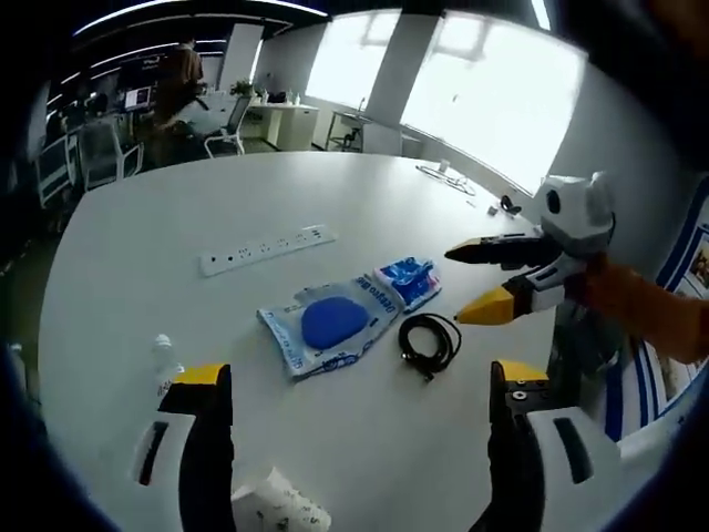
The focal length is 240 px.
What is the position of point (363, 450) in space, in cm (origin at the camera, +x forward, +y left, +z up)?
(21.5, -0.4, -22.4)

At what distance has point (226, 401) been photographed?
0.245ft

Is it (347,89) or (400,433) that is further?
(347,89)

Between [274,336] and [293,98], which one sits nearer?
[274,336]

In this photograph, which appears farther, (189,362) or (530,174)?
(530,174)

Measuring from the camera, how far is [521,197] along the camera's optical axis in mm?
1747

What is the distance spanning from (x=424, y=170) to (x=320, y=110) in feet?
9.509

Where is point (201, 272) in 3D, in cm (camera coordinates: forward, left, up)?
(33.4, 27.5, -1.4)

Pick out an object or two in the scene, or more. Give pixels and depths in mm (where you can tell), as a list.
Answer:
- white power strip (269, 248): 429 mm
- crumpled white paper (278, 509)
- blue packet (407, 280): 432 mm
- clear water bottle (165, 362)
- black coiled cable (430, 341)
- blue disc (329, 325): 330 mm

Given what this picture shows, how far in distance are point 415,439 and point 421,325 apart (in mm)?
201

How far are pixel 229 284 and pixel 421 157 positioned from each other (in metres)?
2.567

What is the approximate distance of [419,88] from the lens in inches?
83.07

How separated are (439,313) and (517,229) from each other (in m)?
1.028

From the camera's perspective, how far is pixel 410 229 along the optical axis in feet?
2.139

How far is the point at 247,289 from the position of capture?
1.126 feet

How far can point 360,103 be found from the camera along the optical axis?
2699mm

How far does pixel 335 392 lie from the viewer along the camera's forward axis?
0.874 ft

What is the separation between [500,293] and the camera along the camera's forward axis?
0.527 ft
